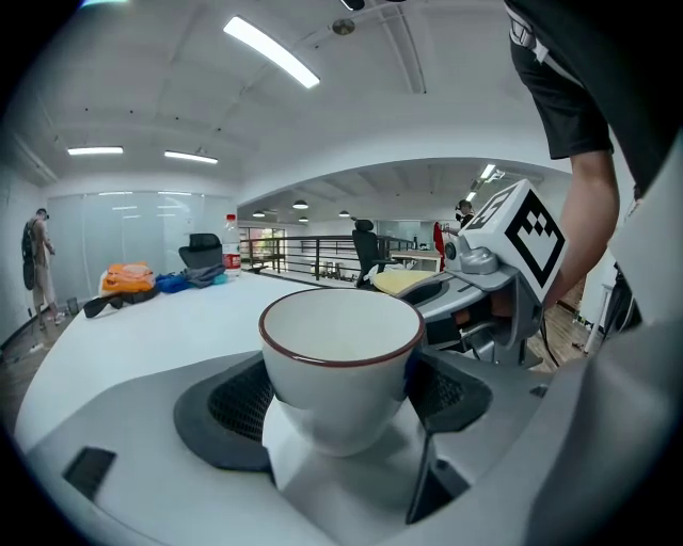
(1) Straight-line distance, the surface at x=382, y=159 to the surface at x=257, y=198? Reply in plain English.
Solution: Straight line: 3.40 m.
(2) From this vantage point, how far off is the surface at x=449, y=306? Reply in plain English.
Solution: Somewhere near 0.10 m.
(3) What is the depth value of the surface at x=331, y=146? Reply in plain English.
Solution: The surface at x=331, y=146 sits about 2.56 m away.
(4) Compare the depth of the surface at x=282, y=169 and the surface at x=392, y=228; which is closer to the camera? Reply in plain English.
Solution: Going with the surface at x=282, y=169.
